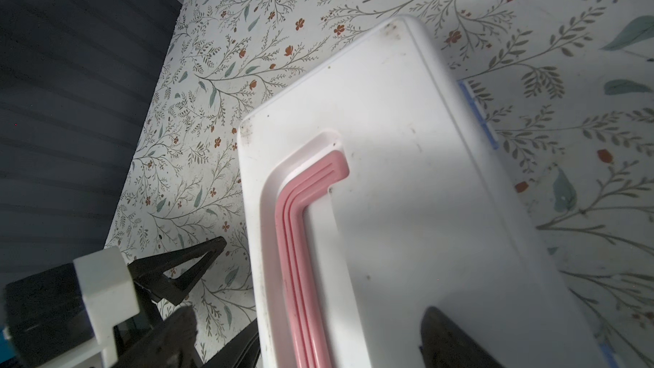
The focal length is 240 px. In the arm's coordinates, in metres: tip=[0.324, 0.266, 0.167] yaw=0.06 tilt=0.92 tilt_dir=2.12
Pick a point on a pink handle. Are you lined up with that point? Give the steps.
Pink handle: at (297, 234)
Where the gripper would land if lowered vertically: (341, 308)
Offset right in the image ≈ -0.025 m
Offset up in the image ≈ 0.036 m
Image right, in the arm's axes = (cos(yaw), sin(yaw)) = (cos(0.06), sin(0.06)) = (0.998, 0.060)
Image up, in the arm's axes = (-sin(yaw), cos(yaw)) = (-0.060, 0.998)
Move = offset right * image right + offset up * image up = -0.025 * (0.998, 0.060) + 0.036 * (-0.060, 0.998) = (-0.027, 0.034) m
New position = tip + move = (0.324, 0.266) + (-0.027, 0.034) = (0.297, 0.300) m
Length of the move = sqrt((-0.027)^2 + 0.034^2) = 0.043 m
Lined up (within 0.02 m)? 0.043 >= 0.02, so no
